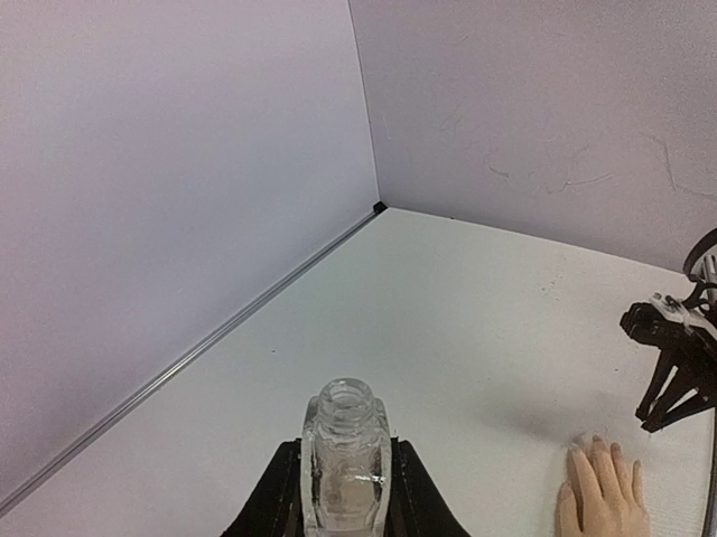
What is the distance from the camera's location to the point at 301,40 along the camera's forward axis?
0.632m

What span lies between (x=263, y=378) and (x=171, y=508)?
0.726 ft

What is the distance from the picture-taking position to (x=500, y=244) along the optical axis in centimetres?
68.7

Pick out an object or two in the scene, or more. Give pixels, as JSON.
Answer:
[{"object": "clear bottle", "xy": [347, 446]}]

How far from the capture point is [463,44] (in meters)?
0.612

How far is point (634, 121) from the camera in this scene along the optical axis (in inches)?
19.07

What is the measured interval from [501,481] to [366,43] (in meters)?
0.814

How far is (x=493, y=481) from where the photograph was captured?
32.7 cm

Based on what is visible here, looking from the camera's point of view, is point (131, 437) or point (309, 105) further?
point (309, 105)

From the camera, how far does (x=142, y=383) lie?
53.4 centimetres

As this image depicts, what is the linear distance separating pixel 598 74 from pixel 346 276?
57.4cm

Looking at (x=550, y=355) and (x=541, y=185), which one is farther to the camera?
(x=541, y=185)

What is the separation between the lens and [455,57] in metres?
0.635

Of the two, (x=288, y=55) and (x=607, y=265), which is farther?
(x=288, y=55)

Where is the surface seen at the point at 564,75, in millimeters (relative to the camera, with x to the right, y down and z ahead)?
(367, -318, 528)

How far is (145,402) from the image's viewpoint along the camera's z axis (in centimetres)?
49.3

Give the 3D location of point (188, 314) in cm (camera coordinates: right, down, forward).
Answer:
(-26.3, 8.8, 58.7)

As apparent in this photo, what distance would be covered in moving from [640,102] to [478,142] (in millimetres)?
326
